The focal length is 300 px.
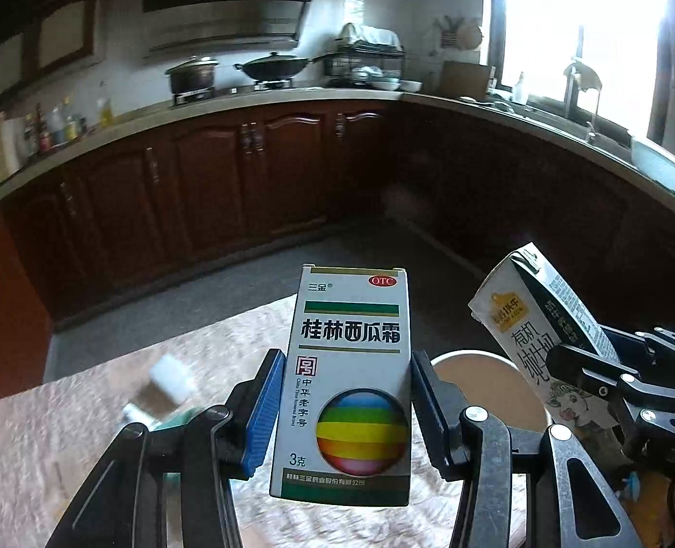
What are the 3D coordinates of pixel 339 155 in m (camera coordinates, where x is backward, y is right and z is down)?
(-1.405, 0.007, -0.590)

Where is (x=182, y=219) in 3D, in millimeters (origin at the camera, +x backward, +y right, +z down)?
(-1148, -668, -240)

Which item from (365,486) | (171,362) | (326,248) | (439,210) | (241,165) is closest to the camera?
(365,486)

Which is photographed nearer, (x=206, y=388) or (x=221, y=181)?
(x=206, y=388)

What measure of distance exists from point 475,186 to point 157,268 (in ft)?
4.861

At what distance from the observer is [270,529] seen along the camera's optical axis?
20.1 cm

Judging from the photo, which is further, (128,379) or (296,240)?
(296,240)

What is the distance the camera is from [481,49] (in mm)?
1294

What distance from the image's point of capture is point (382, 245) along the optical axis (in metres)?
1.600

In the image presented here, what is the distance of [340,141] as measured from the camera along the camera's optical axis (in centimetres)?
136.3

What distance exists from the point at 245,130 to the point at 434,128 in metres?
0.868

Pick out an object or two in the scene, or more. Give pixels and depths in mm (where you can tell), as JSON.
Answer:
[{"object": "table", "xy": [85, 435]}, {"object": "white medicine box", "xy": [346, 386], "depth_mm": 99}, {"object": "white bottle", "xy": [169, 382], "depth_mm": 304}]

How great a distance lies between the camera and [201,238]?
4.093 ft

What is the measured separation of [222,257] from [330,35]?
1.532 m

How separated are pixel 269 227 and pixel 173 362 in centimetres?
115.3

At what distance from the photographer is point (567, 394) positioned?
11.4cm

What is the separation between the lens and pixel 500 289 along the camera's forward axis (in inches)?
5.26

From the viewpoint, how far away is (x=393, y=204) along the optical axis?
1.733m
